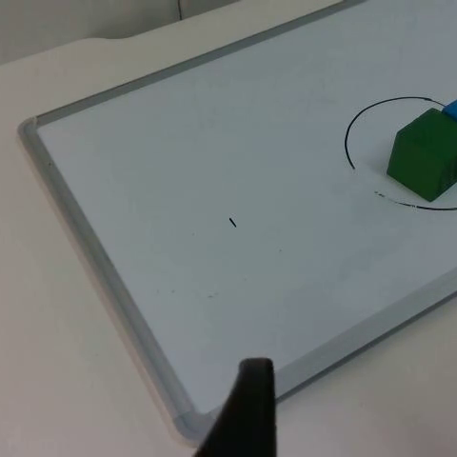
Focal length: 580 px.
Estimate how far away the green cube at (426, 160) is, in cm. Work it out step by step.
True span ≈ 6.8 cm
Opposite edges: (410, 189), (452, 118)
Span in pixels = sqrt((452 - 410)^2 + (189 - 118)^2) = 82 px
Distance from the camera = focal length * true span / span in pixels = 580 * 6.8 / 82 = 48.1 cm
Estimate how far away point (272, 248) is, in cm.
48.6
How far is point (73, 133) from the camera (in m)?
0.592
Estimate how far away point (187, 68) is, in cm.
65.5
